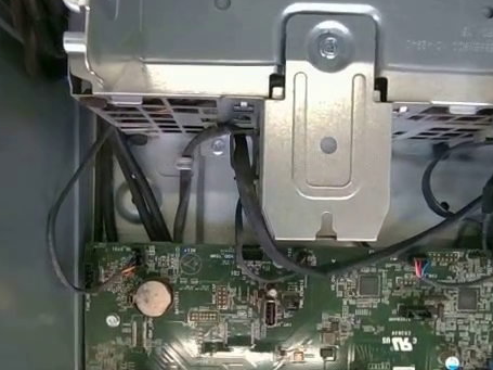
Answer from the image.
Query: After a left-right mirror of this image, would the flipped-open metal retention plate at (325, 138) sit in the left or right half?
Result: Left
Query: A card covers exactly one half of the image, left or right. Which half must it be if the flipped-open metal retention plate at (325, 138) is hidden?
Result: Right
